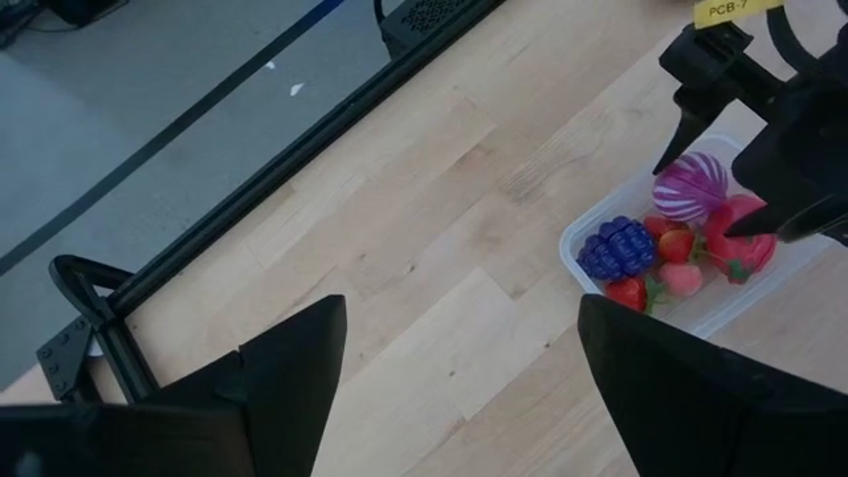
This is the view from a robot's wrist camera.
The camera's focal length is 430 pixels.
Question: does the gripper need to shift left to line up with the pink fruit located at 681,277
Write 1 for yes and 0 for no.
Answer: 0

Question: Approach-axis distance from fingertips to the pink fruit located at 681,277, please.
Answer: Approx. 8.2 inches.

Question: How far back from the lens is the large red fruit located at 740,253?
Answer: 12.6 inches, roughly.

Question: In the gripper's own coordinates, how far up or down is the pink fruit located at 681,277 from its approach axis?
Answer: Go 3.3 inches down.

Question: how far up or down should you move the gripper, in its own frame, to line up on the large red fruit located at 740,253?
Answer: Shift 2.4 inches down.

